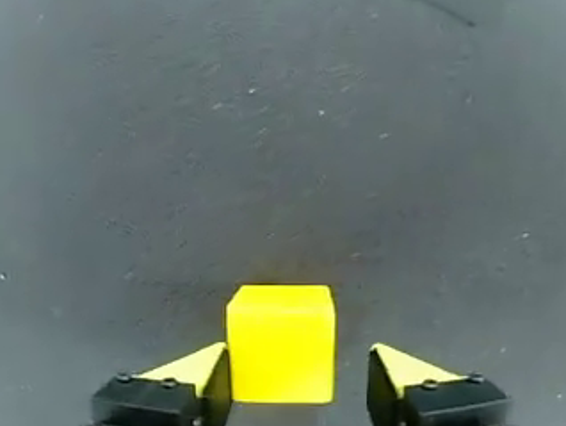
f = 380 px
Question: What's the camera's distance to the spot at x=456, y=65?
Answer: 121 millimetres

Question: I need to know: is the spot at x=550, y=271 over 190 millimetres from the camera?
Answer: nope

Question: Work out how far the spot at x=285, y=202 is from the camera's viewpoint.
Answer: 127 millimetres

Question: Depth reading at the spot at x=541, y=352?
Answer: 121 millimetres

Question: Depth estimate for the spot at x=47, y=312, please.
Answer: 134 millimetres

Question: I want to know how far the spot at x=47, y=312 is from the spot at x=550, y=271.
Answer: 209 millimetres

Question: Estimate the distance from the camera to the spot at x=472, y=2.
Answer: 119 millimetres

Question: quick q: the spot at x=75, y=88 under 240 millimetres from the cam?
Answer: yep

